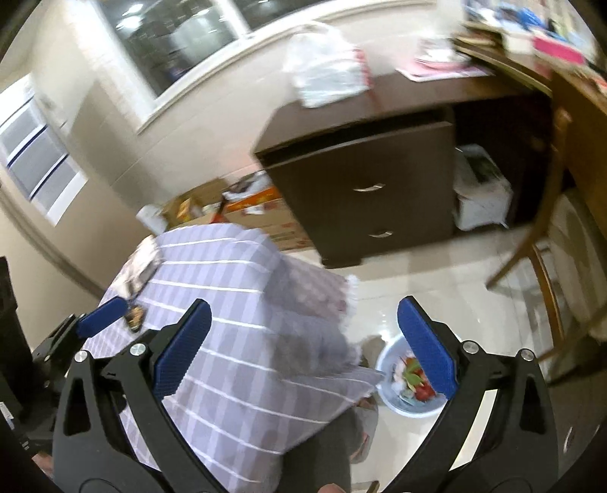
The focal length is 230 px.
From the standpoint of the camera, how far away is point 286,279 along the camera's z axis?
331 millimetres

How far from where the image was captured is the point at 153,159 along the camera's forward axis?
1.212m

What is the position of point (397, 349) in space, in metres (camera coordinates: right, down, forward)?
(0.263, 0.329, 0.572)

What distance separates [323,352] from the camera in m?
0.305

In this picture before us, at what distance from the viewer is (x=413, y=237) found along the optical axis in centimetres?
86.9

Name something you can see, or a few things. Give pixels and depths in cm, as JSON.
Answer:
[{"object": "pale bin", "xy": [406, 383], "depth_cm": 59.1}]

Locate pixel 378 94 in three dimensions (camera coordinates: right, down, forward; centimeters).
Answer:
(22.4, -42.5, 60.2)

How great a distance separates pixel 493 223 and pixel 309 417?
1.010 meters

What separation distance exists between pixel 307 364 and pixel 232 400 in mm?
113

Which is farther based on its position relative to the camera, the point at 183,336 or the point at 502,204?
the point at 502,204

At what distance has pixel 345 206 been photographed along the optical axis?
0.778 m

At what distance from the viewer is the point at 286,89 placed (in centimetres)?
86.5

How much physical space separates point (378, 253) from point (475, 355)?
0.995 meters

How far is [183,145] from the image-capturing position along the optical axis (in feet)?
3.704

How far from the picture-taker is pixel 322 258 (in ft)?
3.447

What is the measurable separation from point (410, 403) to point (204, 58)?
168.8 cm

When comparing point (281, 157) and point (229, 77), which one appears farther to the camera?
point (229, 77)

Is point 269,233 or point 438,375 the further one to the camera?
point 269,233
